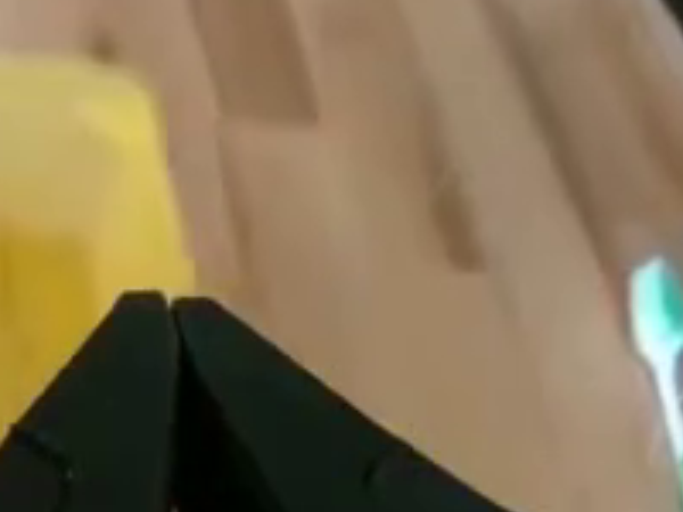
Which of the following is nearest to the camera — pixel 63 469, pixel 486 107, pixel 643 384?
pixel 63 469

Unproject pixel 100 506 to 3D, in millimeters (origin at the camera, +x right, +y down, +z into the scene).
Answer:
(-14, 15, 65)

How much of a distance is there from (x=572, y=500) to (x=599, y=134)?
165 millimetres

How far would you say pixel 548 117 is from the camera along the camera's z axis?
0.460 meters

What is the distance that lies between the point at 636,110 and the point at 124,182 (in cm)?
24.4

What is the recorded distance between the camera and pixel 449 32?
47.6 cm

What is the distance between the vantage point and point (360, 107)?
1.412 ft

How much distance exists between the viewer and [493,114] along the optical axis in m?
0.451

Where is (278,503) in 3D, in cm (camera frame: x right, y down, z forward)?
(-0.4, 1.5, 7.0)

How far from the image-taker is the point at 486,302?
0.391m

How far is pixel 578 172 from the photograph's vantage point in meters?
0.447

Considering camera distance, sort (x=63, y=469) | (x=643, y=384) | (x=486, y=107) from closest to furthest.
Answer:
(x=63, y=469) < (x=643, y=384) < (x=486, y=107)

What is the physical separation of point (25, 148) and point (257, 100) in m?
0.117

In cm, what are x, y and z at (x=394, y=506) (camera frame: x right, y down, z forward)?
(0.3, 1.5, 6.9)

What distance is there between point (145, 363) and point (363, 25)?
389 mm

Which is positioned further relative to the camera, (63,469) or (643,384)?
(643,384)

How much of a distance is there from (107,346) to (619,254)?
1.159ft

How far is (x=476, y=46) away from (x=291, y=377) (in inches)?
15.93

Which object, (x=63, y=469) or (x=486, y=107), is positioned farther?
(x=486, y=107)

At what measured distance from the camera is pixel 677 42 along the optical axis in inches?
20.54

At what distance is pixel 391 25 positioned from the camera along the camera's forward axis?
0.468 m

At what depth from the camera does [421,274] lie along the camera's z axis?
0.389 m
